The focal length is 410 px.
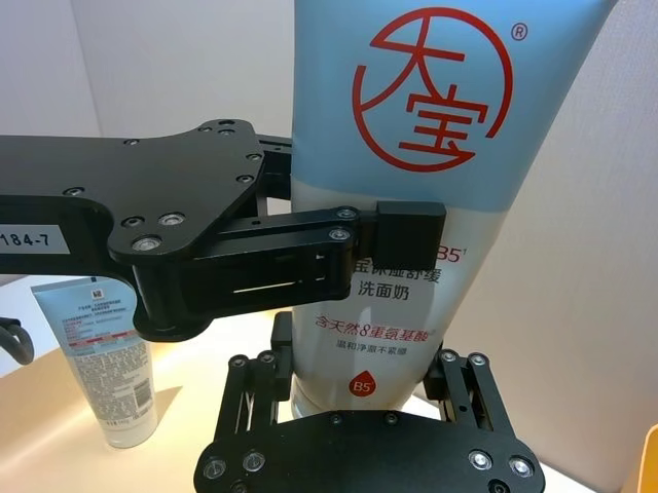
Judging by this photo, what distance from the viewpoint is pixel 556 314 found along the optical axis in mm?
319

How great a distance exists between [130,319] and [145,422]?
112 millimetres

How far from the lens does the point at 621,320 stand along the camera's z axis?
0.292 meters

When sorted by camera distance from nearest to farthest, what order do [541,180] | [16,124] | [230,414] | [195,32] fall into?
1. [230,414]
2. [541,180]
3. [195,32]
4. [16,124]

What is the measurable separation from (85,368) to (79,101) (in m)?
0.453

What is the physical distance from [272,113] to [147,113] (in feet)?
0.788

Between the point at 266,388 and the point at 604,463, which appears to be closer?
the point at 266,388

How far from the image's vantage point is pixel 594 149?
0.264 meters

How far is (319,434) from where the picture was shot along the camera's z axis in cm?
11.5

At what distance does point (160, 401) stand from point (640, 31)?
49.2cm

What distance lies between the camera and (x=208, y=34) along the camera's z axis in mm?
433

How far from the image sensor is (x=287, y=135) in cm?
42.0

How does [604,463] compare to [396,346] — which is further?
[604,463]

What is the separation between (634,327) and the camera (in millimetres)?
288

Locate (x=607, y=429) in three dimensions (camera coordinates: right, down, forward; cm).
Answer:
(22.7, 15.1, 32.8)

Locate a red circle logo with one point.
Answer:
[433,99]

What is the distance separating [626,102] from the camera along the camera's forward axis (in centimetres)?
24.5

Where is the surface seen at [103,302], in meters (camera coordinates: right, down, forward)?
(-0.179, 0.044, 0.316)
